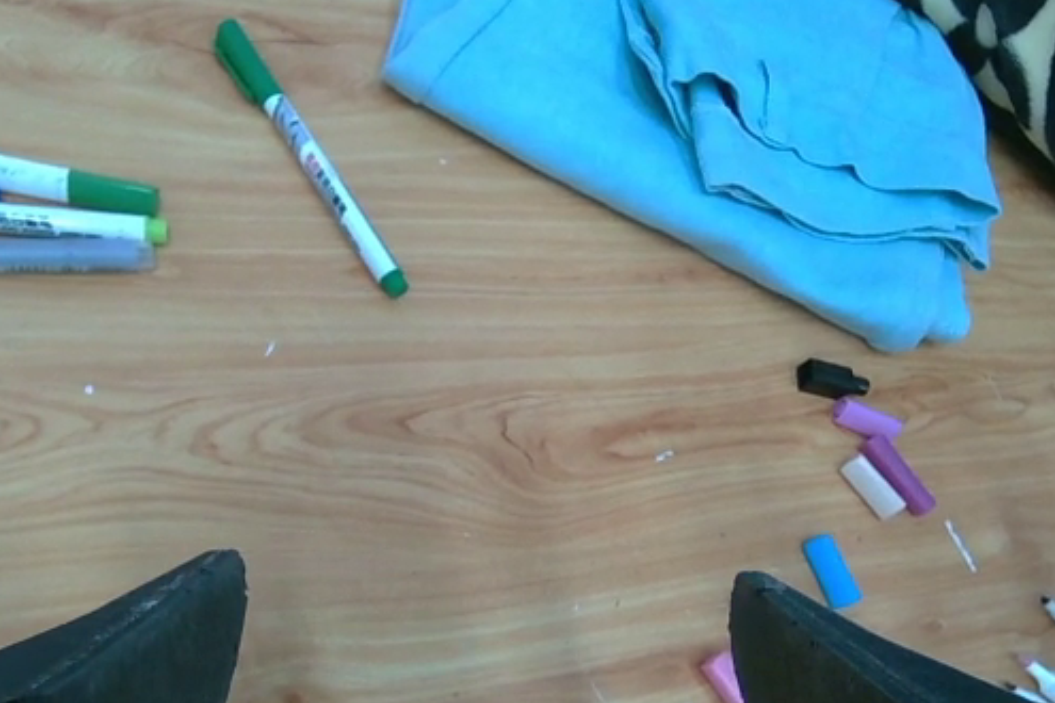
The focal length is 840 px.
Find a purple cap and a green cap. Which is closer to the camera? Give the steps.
Purple cap: at (881, 450), depth ~ 37.8 cm
Green cap: at (246, 67), depth ~ 34.4 cm
Compare the depths: 34.4 < 37.8
Closer: green cap
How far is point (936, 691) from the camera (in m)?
0.09
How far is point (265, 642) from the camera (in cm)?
27.4
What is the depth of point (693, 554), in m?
0.34
